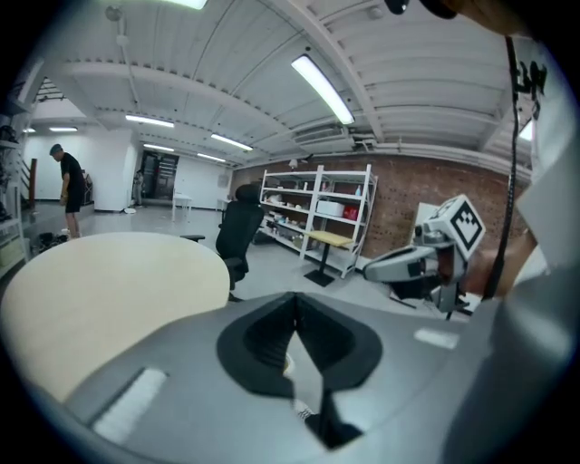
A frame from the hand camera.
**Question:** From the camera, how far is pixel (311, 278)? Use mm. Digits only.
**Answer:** 1968

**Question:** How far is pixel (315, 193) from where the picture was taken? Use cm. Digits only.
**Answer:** 257.2

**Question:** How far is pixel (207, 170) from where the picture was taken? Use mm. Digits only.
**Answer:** 5286

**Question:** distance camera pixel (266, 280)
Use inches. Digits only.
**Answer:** 67.8

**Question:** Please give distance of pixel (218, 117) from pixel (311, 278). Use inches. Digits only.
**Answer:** 153.3

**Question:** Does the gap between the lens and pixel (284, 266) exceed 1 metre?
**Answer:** Yep

